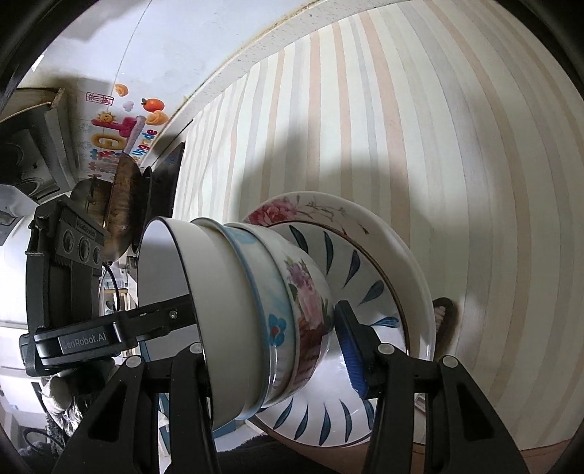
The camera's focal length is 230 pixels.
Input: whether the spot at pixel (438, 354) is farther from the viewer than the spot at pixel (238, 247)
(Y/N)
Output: Y
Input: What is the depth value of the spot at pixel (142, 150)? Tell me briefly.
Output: About 0.597 metres.
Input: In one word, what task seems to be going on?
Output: Stacking
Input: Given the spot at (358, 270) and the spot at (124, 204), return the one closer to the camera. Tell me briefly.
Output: The spot at (358, 270) is nearer.
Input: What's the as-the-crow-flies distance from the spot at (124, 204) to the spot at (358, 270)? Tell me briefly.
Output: About 0.481 metres.
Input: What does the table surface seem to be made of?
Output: Wood, or a wood-look material
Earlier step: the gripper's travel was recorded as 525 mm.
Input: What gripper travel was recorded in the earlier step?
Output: 525 mm
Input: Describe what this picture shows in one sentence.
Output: A black gripper holds some nested bowls over patterned plates on a light striped surface, with a cluttered area in the background on the left.
